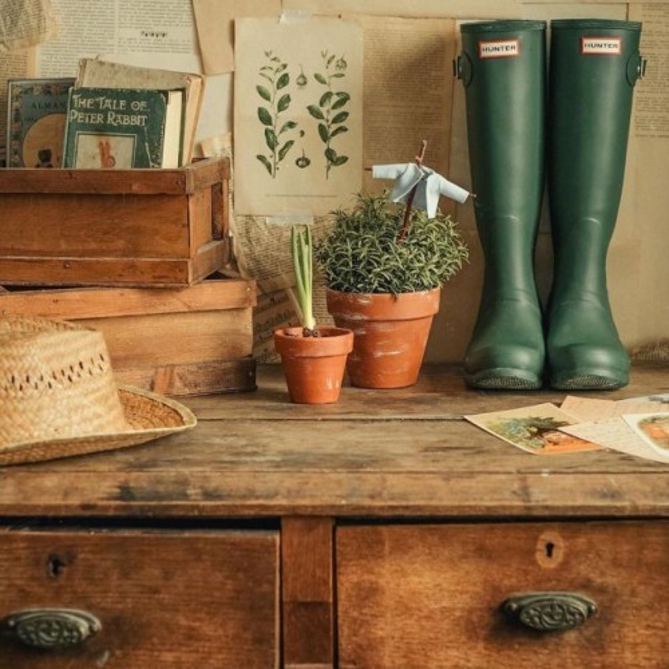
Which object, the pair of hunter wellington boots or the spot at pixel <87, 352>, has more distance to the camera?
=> pair of hunter wellington boots
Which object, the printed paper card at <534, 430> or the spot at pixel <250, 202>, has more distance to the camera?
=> spot at pixel <250, 202>
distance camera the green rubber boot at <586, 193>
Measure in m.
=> 2.02
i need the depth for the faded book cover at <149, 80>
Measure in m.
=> 1.97
